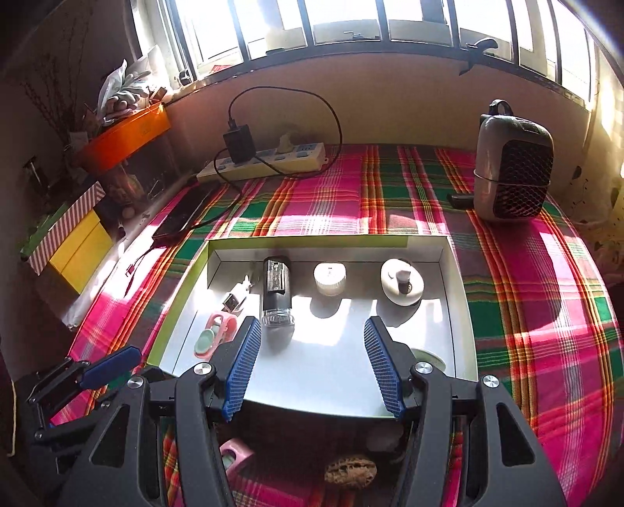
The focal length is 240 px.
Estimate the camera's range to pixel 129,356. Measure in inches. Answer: ~5.1 in
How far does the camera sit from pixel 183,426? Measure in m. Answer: ~0.048 m
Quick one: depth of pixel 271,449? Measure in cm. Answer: ~13.0 cm
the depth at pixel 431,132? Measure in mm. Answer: ~384 mm
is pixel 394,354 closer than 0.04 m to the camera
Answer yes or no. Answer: no
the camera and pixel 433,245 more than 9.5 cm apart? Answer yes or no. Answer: yes
